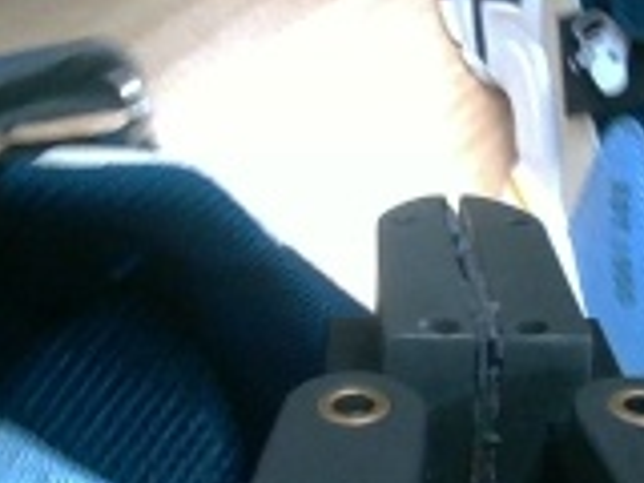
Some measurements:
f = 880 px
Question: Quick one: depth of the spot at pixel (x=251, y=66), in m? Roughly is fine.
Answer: Roughly 0.22m

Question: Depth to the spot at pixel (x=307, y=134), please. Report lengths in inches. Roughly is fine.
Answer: Roughly 9in

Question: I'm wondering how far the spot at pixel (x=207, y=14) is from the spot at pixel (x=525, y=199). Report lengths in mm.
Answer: Roughly 93mm

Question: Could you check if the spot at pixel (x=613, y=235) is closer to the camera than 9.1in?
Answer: Yep

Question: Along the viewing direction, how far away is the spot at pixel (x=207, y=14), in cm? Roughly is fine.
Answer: Roughly 23cm

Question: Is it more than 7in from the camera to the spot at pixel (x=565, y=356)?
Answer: Nope

